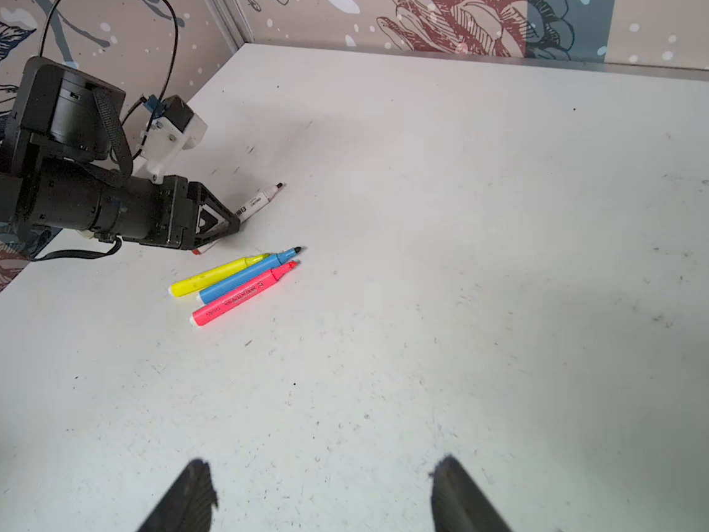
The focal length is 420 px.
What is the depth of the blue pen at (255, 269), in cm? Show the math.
True size ≈ 11.7 cm
Edges: (200, 299), (298, 246)
Size in pixels = √((298 − 200)² + (299 − 246)²) = 111 px
Depth = focal length × true size ÷ size in pixels = 420 × 11.7 ÷ 111 = 44.3 cm
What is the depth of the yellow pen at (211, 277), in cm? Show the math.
True size ≈ 11.9 cm
Edges: (170, 293), (269, 255)
Size in pixels = √((269 − 170)² + (293 − 255)²) = 106 px
Depth = focal length × true size ÷ size in pixels = 420 × 11.9 ÷ 106 = 47.2 cm
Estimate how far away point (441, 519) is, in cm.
8.7
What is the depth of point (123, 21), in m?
0.694
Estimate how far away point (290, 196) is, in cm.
50.4
